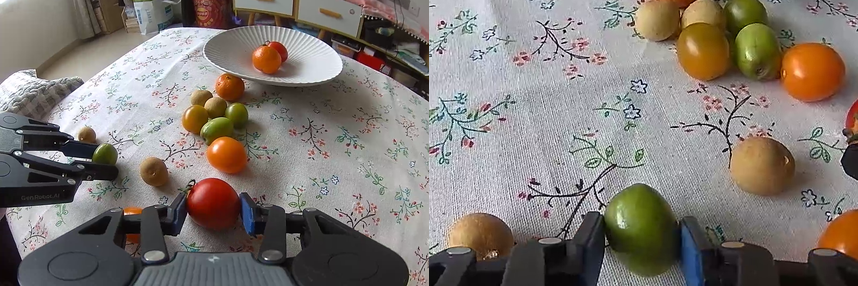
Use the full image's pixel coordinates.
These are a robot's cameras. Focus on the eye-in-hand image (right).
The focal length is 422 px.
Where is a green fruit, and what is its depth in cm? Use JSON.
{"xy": [642, 228], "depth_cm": 14.0}
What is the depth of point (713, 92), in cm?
22.3
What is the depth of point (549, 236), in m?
0.170
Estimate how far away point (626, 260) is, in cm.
14.4
